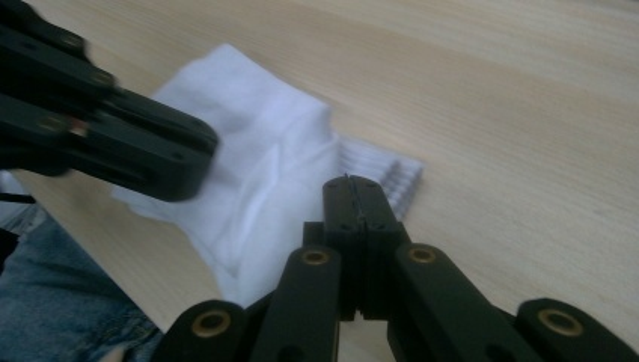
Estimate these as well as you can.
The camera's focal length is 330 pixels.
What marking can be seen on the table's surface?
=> The table has fine, streaky wood grain lines.
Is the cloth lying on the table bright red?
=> No, the cloth on the table is white.
When you look at this photo, can you tell me which of the two, the point at <559, 196> or the point at <171, 291>, is positioned farther away from the camera that took it?
=> The point at <171, 291>.
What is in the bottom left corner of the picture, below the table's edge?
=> It is blue denim, which looks like part of someone's jeans.
